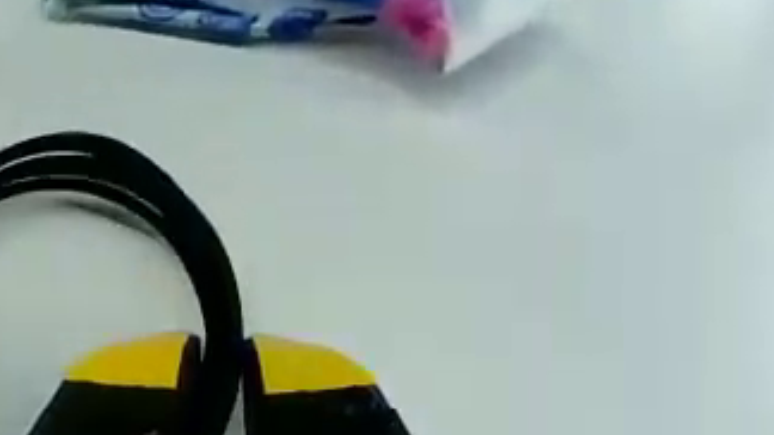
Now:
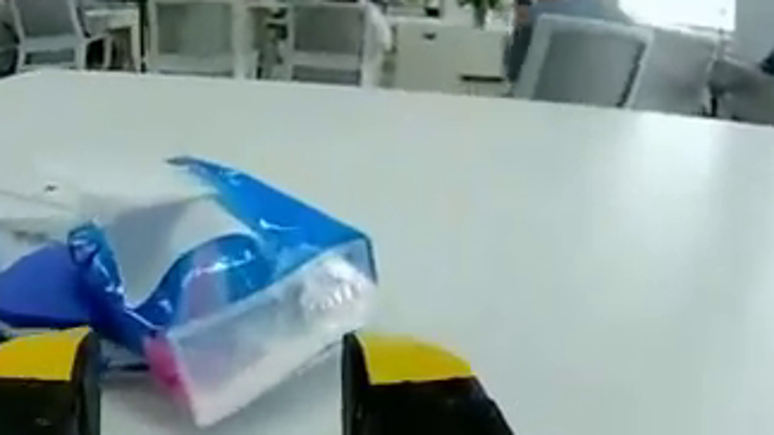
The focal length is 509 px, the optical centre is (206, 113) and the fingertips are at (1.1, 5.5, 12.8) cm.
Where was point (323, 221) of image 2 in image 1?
out of view
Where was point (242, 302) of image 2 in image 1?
out of view
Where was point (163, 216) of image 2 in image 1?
out of view
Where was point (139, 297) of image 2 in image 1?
out of view
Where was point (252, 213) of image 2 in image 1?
out of view
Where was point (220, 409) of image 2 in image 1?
[467, 53]
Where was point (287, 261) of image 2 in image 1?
out of view
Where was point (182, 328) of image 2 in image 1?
out of view
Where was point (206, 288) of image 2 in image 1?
out of view
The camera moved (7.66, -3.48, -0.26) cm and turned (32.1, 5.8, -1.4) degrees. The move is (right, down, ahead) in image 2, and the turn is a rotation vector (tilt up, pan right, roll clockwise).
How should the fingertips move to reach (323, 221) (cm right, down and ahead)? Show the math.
Same point in image 1: out of view, so can't triangulate
Depth by eye ≈ 21.1 cm
Right of the camera ≈ 5.0 cm
Down from the camera ≈ 4.6 cm
From the fingertips = (right, down, depth) - fingertips = (5.0, 4.6, 21.1) - (1.1, 5.5, 12.8) = (3.9, -0.9, 8.3) cm
Would closing now pinch that exact spot? no
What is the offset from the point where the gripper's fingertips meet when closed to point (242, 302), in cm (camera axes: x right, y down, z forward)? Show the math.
Same point in image 1: out of view, so can't triangulate
Depth by eye ≈ 18.1 cm
Right of the camera ≈ 1.3 cm
Down from the camera ≈ 7.1 cm
From the fingertips = (right, down, depth) - fingertips = (1.3, 7.1, 18.1) - (1.1, 5.5, 12.8) = (0.2, 1.6, 5.3) cm
Would closing now pinch that exact spot? no
